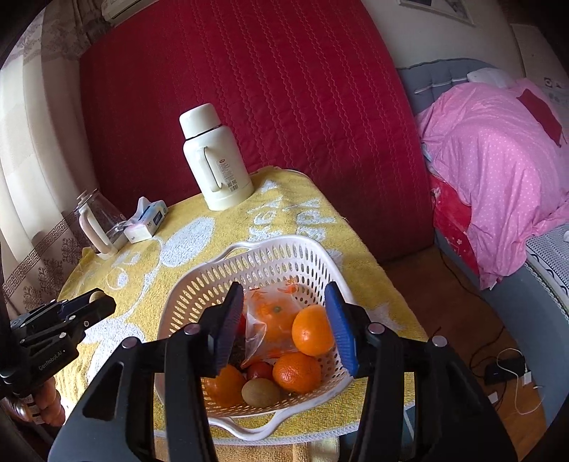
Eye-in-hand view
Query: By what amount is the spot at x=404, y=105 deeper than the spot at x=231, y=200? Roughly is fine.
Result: 0.34 m
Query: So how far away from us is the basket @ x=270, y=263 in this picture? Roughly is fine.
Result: 0.23 m
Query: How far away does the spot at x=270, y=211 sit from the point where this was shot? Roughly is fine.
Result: 0.42 m
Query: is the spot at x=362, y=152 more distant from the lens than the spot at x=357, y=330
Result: yes
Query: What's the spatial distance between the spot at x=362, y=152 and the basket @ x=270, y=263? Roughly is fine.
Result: 0.88 m
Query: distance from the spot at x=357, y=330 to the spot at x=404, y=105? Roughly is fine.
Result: 1.17 m
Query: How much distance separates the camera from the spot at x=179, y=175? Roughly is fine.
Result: 0.96 m
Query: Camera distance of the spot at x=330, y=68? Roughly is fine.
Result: 0.79 m
